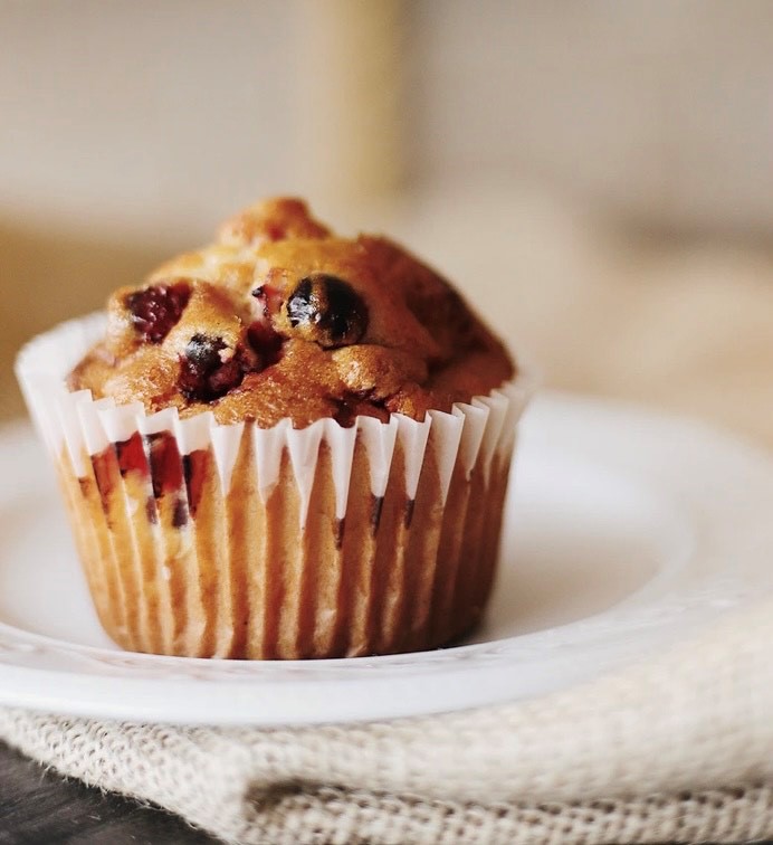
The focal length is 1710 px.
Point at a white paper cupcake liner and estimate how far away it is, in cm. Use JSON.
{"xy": [276, 493], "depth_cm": 23.0}
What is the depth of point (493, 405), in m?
0.243
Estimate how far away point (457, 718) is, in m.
0.203
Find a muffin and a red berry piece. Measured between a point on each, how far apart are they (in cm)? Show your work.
Muffin: pixel (280, 445), depth ~ 22.6 cm
Red berry piece: pixel (158, 309), depth ~ 23.9 cm
Gap across the image ~ 2.6 cm
Depth gap = 23.9 - 22.6 = 1.3 cm
Distance = sqrt(gap across the image**2 + depth gap**2) = sqrt(2.6**2 + 1.3**2) = 2.9 cm
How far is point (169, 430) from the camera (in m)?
0.228
